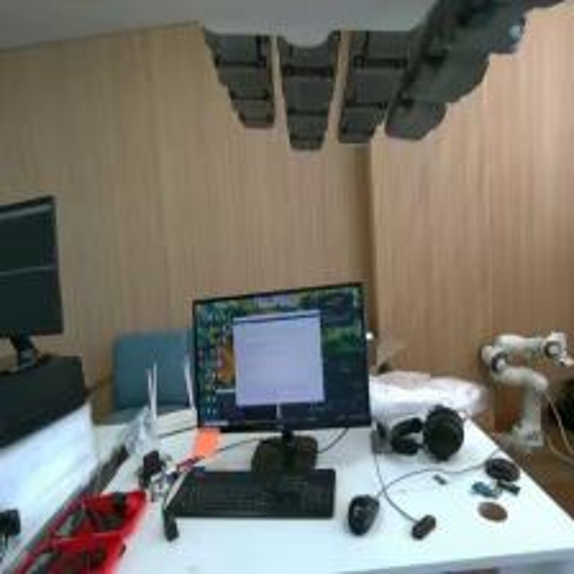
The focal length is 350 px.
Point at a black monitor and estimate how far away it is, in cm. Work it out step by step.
Pixel: (285, 362)
Edges: (194, 383), (368, 372)
Apparent span = sqrt((368 - 194)**2 + (383 - 372)**2) = 174 px
Actual span ~ 55.0 cm
Distance = focal length * actual span / apparent span = 350 * 55.0 / 174 = 110.6 cm
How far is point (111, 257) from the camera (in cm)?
291.3
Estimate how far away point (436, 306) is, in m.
2.625
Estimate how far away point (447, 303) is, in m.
2.631
